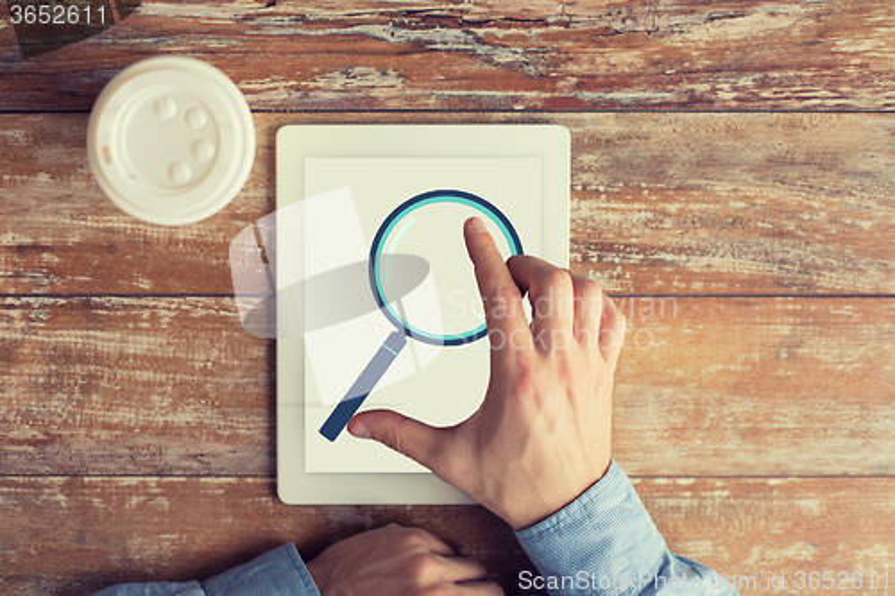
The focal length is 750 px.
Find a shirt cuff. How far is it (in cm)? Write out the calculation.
Location: (598, 536)
Edges: (523, 546), (654, 527)
Span in the image = √((654 − 523)² + (546 − 527)²) = 132 px
Real span ≈ 7.3 cm
Distance from the camera = focal length × real span ÷ span in the image = 750 × 7.3 ÷ 132 = 41.5 cm
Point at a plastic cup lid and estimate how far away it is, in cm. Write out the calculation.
Location: (170, 140)
Edges: (158, 58), (183, 222)
Span in the image = √((183 − 158)² + (222 − 58)²) = 166 px
Real span ≈ 9.5 cm
Distance from the camera = focal length × real span ÷ span in the image = 750 × 9.5 ÷ 166 = 42.9 cm
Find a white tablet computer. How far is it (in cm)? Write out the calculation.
Location: (430, 294)
Edges: (315, 502), (455, 126)
Span in the image = √((455 − 315)² + (502 − 126)²) = 401 px
Real span ≈ 25.2 cm
Distance from the camera = focal length × real span ÷ span in the image = 750 × 25.2 ÷ 401 = 47.1 cm
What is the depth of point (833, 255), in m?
0.481
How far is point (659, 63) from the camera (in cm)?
47.4
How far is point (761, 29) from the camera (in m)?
0.473
